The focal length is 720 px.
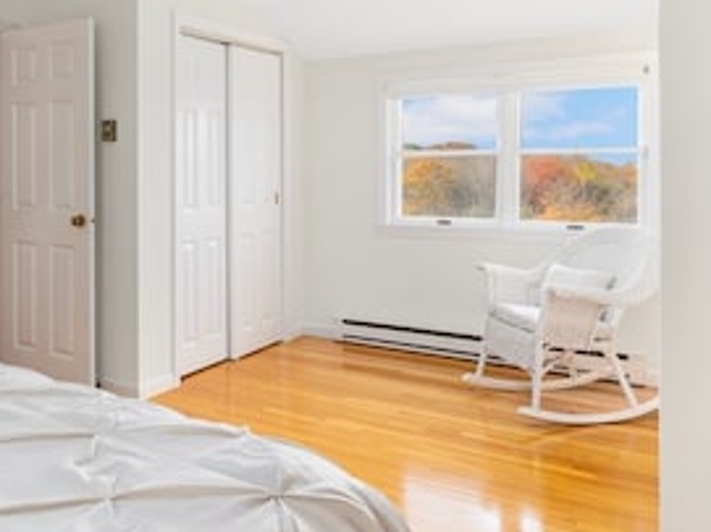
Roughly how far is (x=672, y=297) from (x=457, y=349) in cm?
286

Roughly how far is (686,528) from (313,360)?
279 cm

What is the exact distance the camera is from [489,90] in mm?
4874

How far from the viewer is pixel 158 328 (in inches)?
152

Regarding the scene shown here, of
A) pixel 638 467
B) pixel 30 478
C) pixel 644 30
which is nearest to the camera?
pixel 30 478

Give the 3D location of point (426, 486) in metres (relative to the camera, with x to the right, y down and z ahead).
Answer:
(0.23, 0.82, 3.00)

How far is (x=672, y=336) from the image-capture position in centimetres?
223

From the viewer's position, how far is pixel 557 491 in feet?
10.0

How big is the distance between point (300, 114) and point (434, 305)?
1.65 metres

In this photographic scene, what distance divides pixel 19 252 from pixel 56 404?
283 cm

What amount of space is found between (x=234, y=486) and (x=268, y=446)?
0.22m

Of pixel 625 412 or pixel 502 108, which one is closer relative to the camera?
pixel 625 412

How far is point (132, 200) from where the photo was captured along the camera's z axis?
12.0 ft

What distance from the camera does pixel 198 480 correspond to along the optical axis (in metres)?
1.10

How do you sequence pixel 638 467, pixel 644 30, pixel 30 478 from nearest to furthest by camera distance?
pixel 30 478, pixel 638 467, pixel 644 30

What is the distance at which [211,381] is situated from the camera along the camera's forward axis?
422cm

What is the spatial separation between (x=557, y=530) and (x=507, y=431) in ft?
3.09

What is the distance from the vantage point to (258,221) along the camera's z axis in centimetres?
489

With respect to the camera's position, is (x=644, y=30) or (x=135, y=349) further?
(x=644, y=30)

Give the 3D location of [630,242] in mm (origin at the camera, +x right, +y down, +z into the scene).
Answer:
(1350, -151, 4114)

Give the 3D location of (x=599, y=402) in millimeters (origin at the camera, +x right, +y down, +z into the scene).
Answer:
(1200, 677, 4249)

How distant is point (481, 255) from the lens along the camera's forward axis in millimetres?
4947
